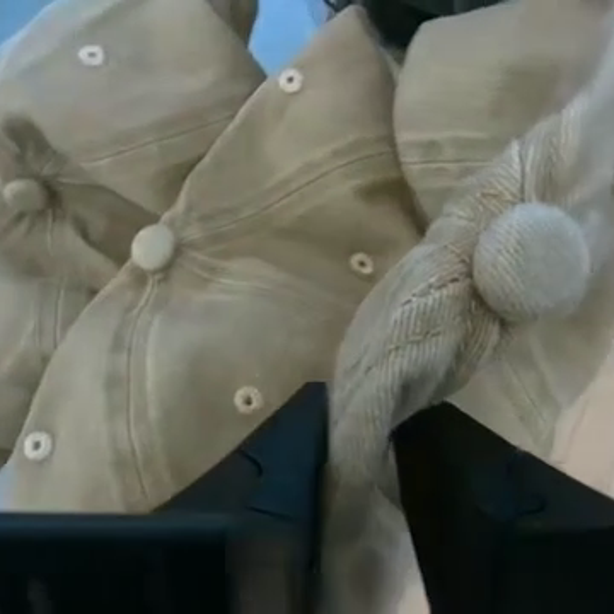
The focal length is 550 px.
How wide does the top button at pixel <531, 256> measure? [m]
0.021 m.
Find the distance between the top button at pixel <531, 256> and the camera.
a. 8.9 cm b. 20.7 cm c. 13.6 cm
a
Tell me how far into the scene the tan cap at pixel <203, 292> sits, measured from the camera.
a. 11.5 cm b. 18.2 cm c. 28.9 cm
b
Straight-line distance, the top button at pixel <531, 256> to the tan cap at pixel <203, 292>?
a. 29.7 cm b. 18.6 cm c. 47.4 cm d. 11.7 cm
d
